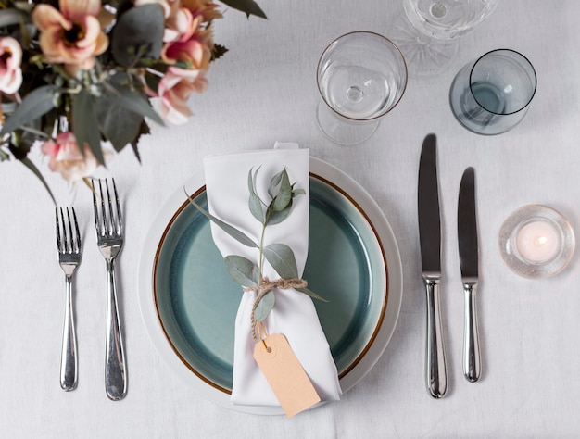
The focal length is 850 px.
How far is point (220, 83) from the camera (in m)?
0.785
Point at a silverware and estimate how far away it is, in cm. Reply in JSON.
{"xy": [431, 266], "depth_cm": 77.0}
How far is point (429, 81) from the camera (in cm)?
78.7
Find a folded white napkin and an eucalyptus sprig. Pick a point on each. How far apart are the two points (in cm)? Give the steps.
Folded white napkin: pixel (287, 301), depth ≈ 73.3 cm
Eucalyptus sprig: pixel (266, 252), depth ≈ 72.3 cm
Gap in the image plane ≈ 4.6 cm
Depth gap = 73.3 − 72.3 = 1.0 cm
Straight-line distance = √(gap in the image plane² + depth gap²) = √(4.6² + 1.0²) = 4.7 cm
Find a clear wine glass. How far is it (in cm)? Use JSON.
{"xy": [359, 85], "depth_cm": 78.8}
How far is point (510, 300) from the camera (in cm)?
78.7
